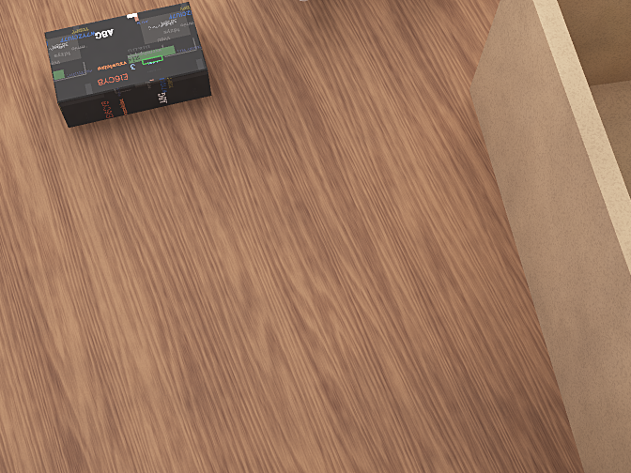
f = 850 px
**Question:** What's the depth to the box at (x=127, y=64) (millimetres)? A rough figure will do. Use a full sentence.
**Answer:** In camera coordinates, the box at (x=127, y=64) has a depth of 503 millimetres.

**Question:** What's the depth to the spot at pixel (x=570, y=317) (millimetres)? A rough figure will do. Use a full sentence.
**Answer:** In camera coordinates, the spot at pixel (x=570, y=317) has a depth of 430 millimetres.

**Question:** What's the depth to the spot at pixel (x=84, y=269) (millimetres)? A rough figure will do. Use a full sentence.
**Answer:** In camera coordinates, the spot at pixel (x=84, y=269) has a depth of 480 millimetres.

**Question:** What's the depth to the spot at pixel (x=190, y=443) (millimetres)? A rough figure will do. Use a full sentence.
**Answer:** In camera coordinates, the spot at pixel (x=190, y=443) has a depth of 442 millimetres.

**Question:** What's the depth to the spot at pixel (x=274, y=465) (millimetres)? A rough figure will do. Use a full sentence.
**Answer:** In camera coordinates, the spot at pixel (x=274, y=465) has a depth of 439 millimetres.

